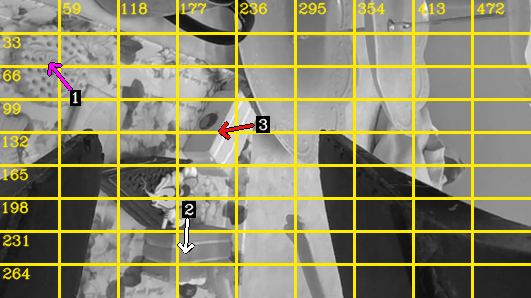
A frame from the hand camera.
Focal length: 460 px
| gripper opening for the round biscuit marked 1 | 0.046 m. |
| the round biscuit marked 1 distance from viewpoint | 0.264 m. |
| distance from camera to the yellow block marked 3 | 0.351 m. |
